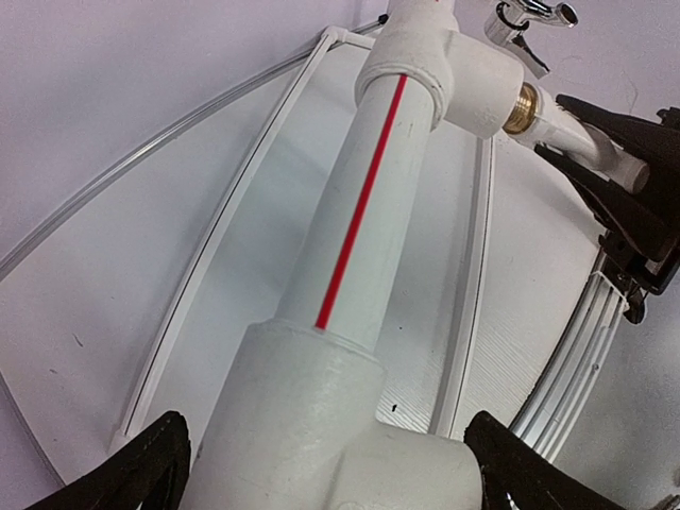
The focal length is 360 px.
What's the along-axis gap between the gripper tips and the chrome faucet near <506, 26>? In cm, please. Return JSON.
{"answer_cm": 21.7}

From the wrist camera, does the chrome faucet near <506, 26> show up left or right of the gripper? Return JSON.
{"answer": "right"}

